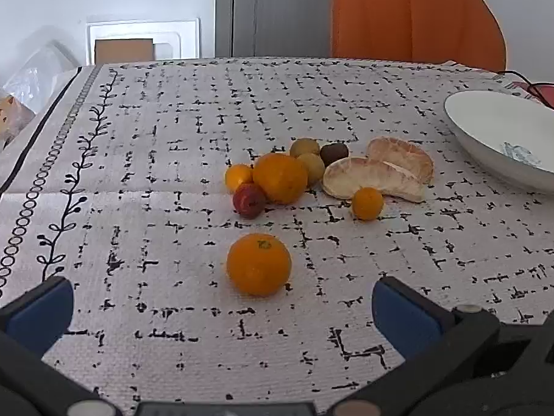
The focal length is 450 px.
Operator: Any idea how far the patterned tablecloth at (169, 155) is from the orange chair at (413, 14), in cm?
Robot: approximately 79.2 centimeters
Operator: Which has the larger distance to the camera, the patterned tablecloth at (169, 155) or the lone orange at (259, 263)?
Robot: the patterned tablecloth
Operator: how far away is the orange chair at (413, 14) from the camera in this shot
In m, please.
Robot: approximately 0.929 meters
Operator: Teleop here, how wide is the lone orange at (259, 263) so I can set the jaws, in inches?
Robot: approximately 1.5 inches
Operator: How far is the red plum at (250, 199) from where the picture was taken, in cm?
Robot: approximately 32.6 centimeters
